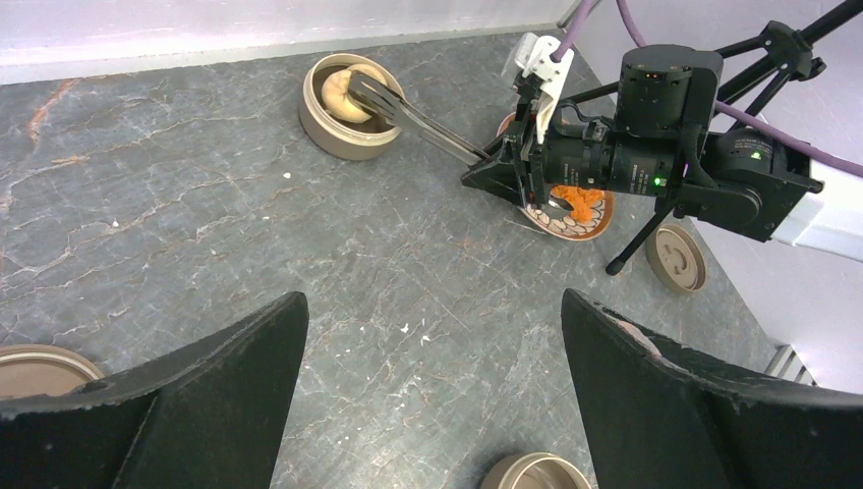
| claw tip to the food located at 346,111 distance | 14.7 inches |
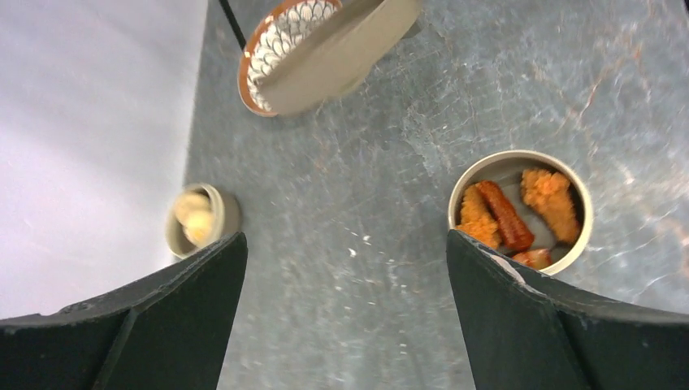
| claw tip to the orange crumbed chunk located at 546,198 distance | 9.1 inches |
